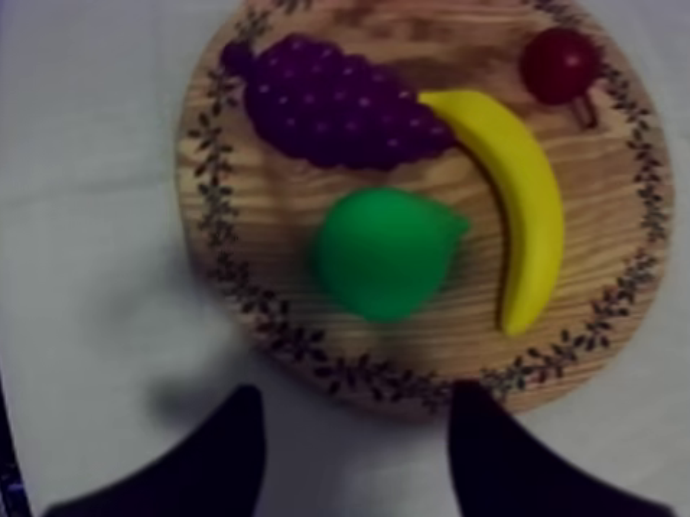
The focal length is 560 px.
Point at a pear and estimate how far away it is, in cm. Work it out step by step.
Position in the image: (389, 236)
Endpoints: (322, 225), (445, 279)
Span in the image = sqrt((445 - 322)^2 + (279 - 225)^2) = 134 px
True span ≈ 6.0 cm
Distance from the camera = focal length * true span / span in the image = 560 * 6.0 / 134 = 25.1 cm
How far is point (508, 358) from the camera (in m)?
0.29
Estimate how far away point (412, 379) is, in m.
0.28
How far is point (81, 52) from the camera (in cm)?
28.7
